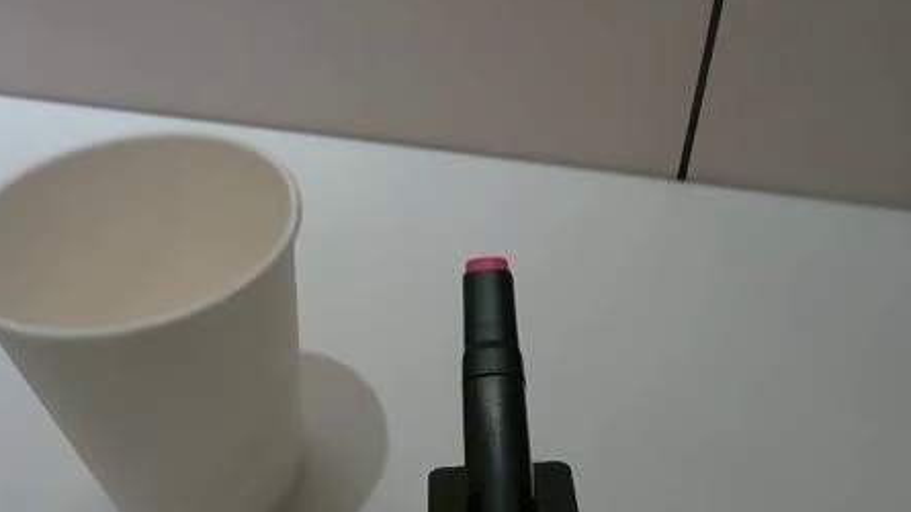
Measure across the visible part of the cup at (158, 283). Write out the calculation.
Real size ≈ 14.6 cm
Edges: (61, 158), (300, 465)
Size in the image = sqrt((300 - 61)^2 + (465 - 158)^2) = 389 px
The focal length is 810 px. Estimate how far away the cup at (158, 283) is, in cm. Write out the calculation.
Depth = focal length * real size / size in the image = 810 * 14.6 / 389 = 30.4 cm
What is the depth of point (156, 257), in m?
0.291
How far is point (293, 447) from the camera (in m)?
0.317
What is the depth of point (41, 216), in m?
0.256
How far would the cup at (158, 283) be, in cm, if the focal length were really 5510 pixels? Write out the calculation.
Depth = focal length * real size / size in the image = 5510 * 14.6 / 389 = 206.8 cm
